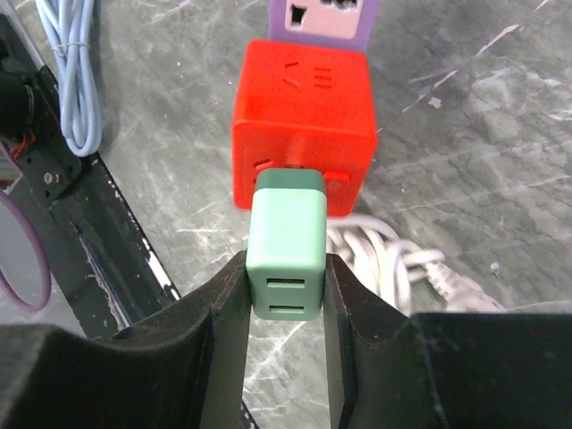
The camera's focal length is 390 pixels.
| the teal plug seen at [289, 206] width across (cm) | 2.5 |
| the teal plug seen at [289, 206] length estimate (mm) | 55 |
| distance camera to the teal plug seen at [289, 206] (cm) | 13.5 |
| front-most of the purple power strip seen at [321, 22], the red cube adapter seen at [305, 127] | red cube adapter |
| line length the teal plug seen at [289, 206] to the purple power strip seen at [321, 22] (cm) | 9.6 |
